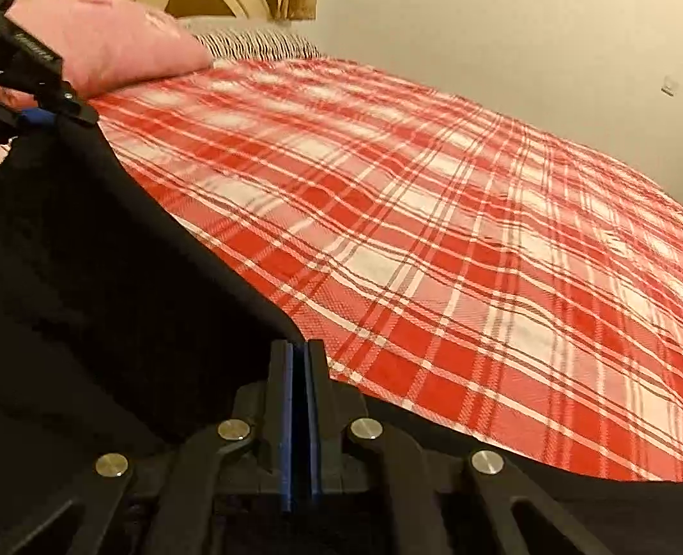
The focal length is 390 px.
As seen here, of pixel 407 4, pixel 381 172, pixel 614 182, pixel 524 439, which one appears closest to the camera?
pixel 524 439

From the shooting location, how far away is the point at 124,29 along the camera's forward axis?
1.770 feet

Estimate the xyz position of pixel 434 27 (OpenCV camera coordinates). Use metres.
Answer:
(0.466, -1.112, 1.458)

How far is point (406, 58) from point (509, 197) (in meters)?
1.380

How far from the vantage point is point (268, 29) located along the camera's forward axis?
1.010m

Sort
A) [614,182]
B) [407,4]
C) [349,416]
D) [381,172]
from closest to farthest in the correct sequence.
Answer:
[349,416] < [381,172] < [614,182] < [407,4]

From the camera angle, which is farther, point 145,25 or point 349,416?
point 145,25

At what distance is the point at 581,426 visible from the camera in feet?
0.778

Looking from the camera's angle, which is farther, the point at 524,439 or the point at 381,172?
the point at 381,172

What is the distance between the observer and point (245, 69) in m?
0.848

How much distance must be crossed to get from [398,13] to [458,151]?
126.3cm

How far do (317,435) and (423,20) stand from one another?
6.085 feet

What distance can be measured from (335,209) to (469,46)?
5.081ft

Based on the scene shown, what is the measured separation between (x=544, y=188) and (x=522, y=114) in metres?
1.288

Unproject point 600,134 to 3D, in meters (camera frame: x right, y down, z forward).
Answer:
(1.318, -0.654, 1.504)

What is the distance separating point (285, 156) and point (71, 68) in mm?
420

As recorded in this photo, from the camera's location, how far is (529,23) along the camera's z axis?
4.331ft

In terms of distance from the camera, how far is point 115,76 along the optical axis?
0.561 meters

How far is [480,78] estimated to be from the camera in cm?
154.6

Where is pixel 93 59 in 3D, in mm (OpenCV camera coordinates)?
(-431, -385, 498)

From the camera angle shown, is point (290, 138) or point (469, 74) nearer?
point (290, 138)

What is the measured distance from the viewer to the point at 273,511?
0.066 m

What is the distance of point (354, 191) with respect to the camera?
45.8cm
